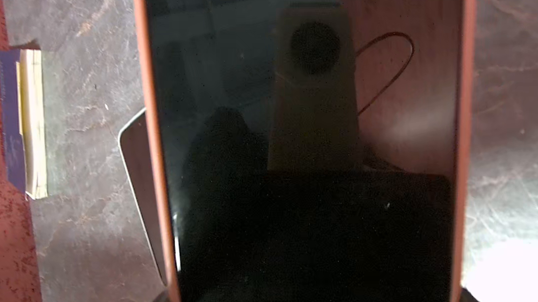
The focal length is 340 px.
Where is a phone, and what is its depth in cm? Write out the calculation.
Position in the image: (307, 11)
Edges: (151, 162), (466, 161)
Apparent size = sqrt((466 - 151)**2 + (162 - 161)**2) = 315 px
Real size ~ 7.5 cm
Distance from the camera = focal length * real size / apparent size = 340 * 7.5 / 315 = 8.1 cm
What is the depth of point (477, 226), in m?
0.171
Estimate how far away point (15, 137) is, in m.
0.474
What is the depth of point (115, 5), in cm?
33.9
